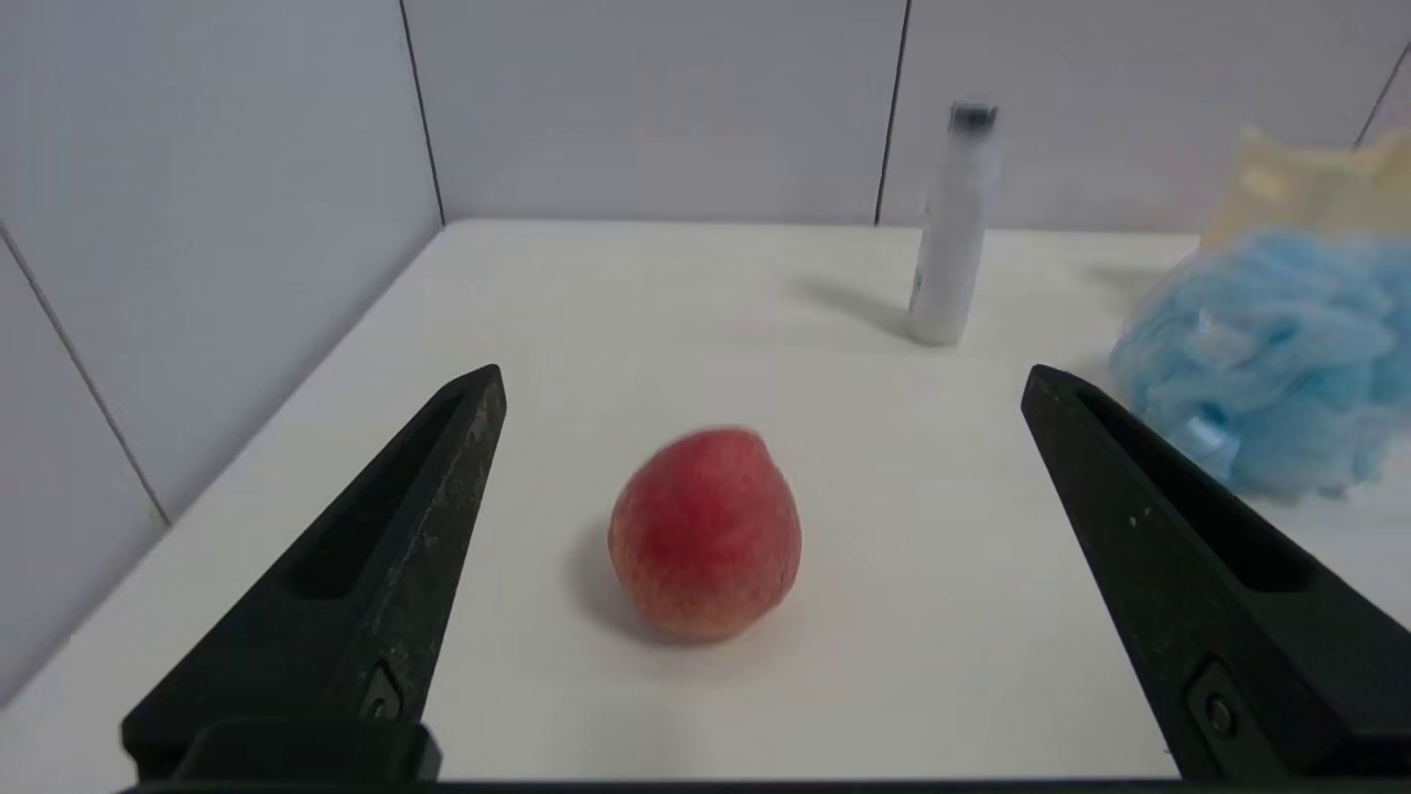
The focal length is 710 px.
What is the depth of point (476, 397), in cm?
11.0
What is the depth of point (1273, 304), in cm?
30.9
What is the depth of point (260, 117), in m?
0.391
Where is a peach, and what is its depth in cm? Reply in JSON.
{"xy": [702, 533], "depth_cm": 24.0}
